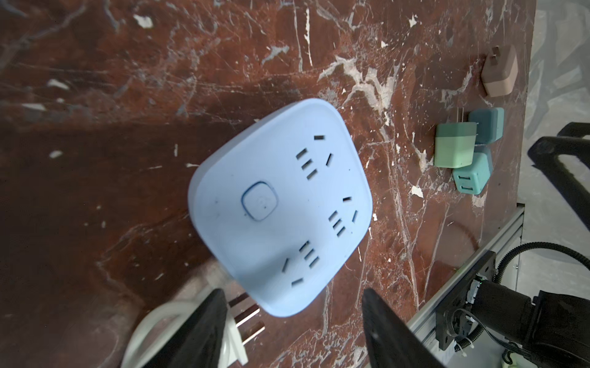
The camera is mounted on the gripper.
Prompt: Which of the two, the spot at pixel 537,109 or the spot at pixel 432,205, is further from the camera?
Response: spot at pixel 537,109

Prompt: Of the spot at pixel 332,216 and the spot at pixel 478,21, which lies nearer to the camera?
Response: spot at pixel 332,216

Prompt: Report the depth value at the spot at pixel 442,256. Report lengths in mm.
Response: 286

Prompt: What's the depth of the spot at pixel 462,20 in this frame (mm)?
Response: 244

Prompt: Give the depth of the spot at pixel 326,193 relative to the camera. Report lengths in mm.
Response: 121

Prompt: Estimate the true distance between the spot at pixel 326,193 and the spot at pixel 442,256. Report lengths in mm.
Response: 264

